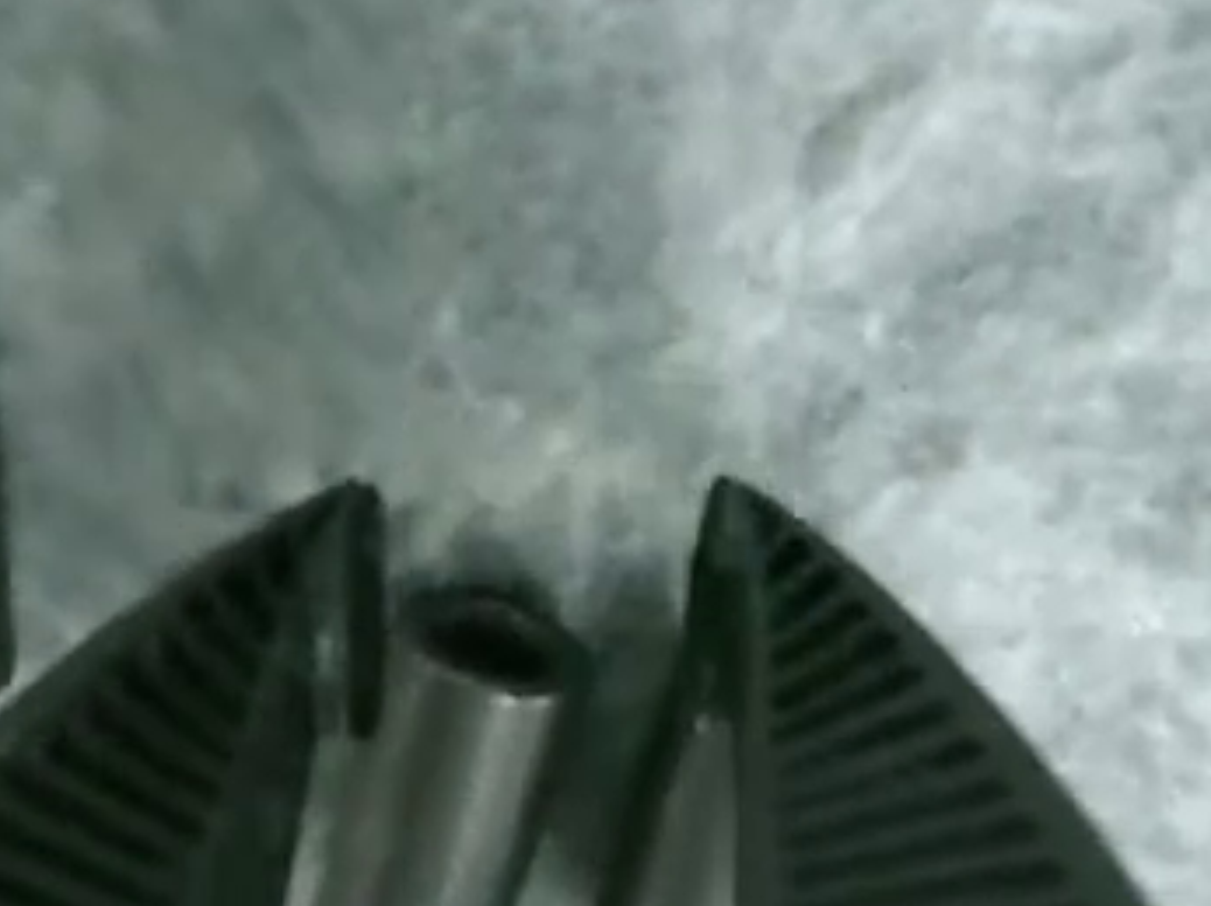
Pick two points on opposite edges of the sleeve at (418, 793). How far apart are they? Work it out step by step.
Real size ~ 1.8 cm
Edge pixels: (345, 767), (538, 838)
Size in pixels = sqrt((538 - 345)**2 + (838 - 767)**2) = 206 px
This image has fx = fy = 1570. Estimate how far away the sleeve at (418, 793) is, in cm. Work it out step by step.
Depth = focal length * real size / size in pixels = 1570 * 1.8 / 206 = 13.7 cm
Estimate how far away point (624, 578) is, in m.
0.14
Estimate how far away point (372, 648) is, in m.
0.13
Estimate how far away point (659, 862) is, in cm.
12.8
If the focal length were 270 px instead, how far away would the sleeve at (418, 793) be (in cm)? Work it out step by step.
Depth = focal length * real size / size in pixels = 270 * 1.8 / 206 = 2.4 cm
